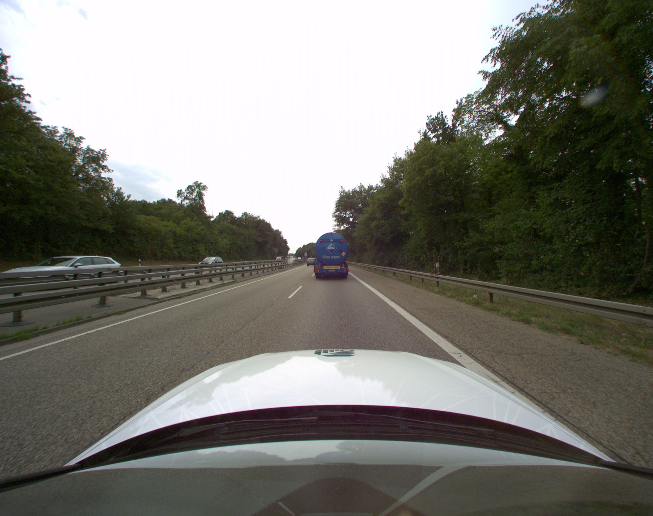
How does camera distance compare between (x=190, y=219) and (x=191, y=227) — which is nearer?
(x=191, y=227)

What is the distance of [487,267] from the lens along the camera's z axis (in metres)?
14.4

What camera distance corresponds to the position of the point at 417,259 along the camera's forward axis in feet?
78.9

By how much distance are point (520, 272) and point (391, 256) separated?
2134cm

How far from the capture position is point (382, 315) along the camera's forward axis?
618cm

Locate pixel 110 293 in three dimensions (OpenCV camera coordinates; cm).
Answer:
(-667, 109, 739)

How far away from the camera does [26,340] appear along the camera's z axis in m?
4.76

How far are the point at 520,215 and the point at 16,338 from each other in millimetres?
16247

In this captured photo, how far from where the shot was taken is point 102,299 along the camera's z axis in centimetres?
826

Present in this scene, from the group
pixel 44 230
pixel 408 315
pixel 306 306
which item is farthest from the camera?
pixel 44 230

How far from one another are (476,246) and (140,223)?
115 ft

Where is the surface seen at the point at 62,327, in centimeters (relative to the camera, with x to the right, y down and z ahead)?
(-615, 161, 559)

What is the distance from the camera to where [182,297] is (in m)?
9.99

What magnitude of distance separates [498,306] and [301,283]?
35.4ft

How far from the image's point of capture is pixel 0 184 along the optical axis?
17.5 m

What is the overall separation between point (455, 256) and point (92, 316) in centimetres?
1811

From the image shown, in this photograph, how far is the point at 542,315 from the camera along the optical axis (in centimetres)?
570

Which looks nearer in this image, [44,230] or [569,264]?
[569,264]

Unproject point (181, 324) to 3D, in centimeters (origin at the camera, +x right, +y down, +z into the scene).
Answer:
(-349, 155, 568)

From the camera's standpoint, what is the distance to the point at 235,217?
3120 inches

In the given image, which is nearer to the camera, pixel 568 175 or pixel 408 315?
pixel 408 315

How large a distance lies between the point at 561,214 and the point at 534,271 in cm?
333

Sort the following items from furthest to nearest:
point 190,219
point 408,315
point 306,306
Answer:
point 190,219 → point 306,306 → point 408,315
